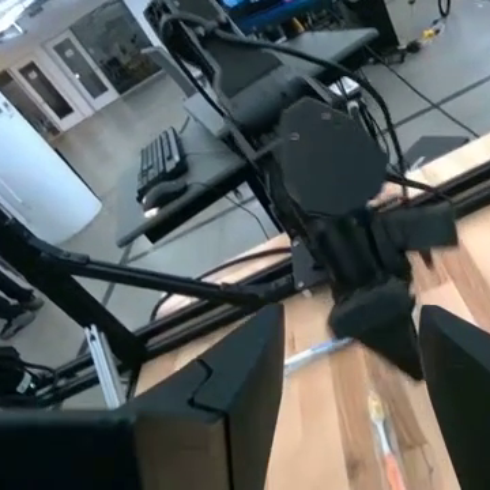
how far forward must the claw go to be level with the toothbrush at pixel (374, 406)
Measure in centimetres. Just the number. 27.8
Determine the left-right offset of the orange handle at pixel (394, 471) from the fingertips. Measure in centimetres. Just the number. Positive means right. 6.5
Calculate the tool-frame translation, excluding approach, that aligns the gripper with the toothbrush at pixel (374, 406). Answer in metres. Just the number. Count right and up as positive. 0.056, -0.264
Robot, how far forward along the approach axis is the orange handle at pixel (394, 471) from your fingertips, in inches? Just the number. 8.2
